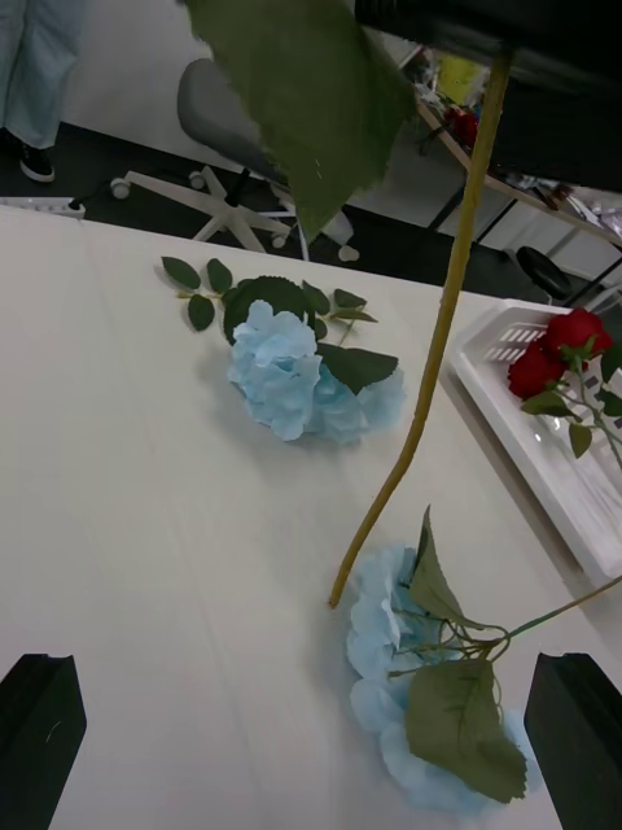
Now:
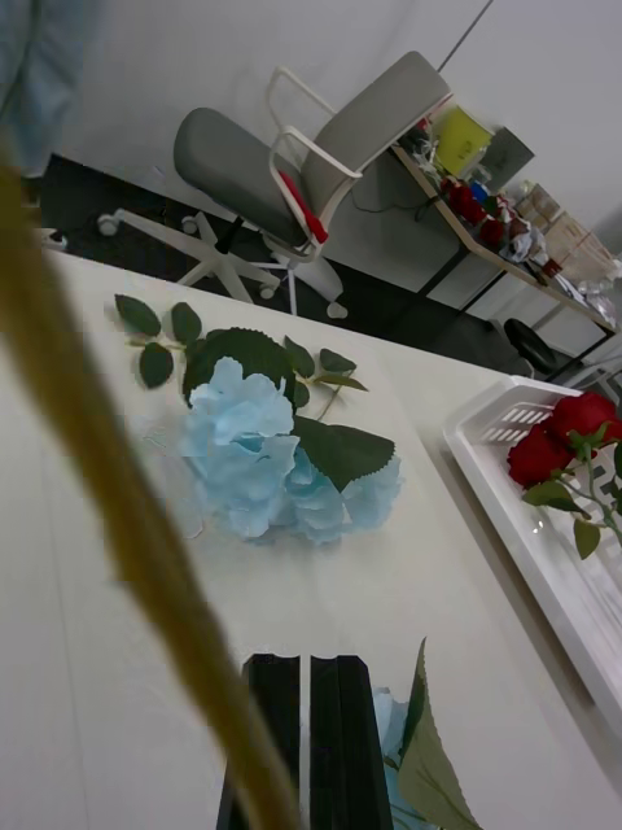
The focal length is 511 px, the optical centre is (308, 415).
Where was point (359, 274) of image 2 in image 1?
[368, 214]
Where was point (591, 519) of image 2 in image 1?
[583, 421]
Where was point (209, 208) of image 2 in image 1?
[215, 161]
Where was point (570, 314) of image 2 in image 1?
[586, 237]
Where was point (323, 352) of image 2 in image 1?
[336, 292]
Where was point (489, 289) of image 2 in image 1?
[501, 218]
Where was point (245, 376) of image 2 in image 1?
[275, 314]
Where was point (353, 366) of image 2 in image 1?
[363, 302]
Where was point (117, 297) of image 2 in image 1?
[163, 258]
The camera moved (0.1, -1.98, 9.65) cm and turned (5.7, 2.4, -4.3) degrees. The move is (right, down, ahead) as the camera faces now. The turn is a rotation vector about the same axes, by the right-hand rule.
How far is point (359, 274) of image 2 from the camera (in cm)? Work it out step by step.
Match in image 1: (368, 214)
Lens distortion: small
Corrected for the turn = (368, 214) rotated by (-5.7, -2.4, 4.3) degrees = (357, 275)
Shift in x = 357 - 359 = -2 px, too small to triangulate
Depth ≈ 289.9 cm
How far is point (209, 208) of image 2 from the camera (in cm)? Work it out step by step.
Match in image 1: (215, 161)
Lens distortion: small
Corrected for the turn = (215, 161) rotated by (-5.7, -2.4, 4.3) degrees = (214, 213)
Shift in x = 214 - 209 = 5 px, too small to triangulate
Depth ≈ 217.2 cm
